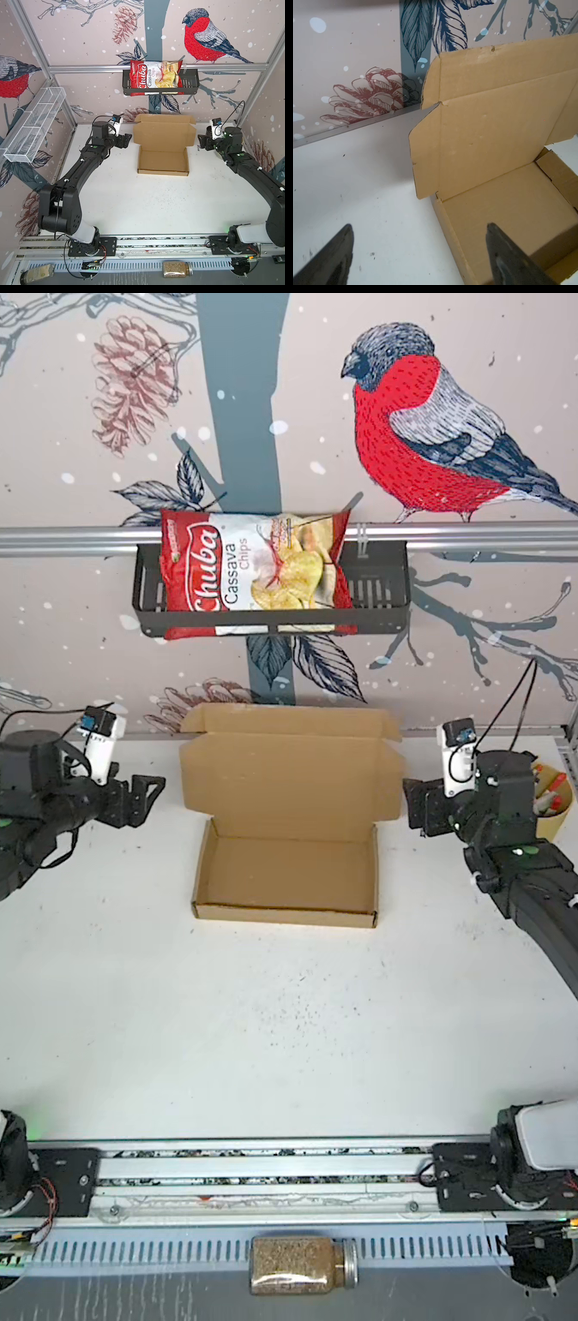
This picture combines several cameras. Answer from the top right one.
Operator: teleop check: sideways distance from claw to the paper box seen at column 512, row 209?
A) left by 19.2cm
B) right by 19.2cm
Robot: B) right by 19.2cm
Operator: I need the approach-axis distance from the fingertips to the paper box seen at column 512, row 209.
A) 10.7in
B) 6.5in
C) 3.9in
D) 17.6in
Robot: B) 6.5in
